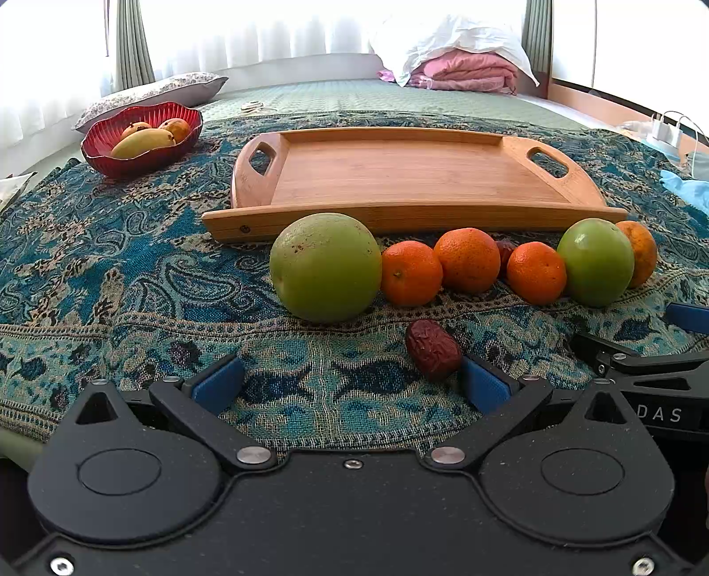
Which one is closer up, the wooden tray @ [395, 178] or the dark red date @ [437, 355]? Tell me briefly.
The closer one is the dark red date.
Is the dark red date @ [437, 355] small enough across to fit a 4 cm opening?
yep
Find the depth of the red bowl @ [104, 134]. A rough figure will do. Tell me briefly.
The red bowl @ [104, 134] sits about 41 cm away.
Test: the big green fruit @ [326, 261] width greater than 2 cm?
yep
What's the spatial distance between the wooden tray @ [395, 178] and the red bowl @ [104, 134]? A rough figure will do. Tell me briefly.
approx 51 cm
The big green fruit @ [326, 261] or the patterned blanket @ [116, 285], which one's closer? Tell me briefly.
The big green fruit.
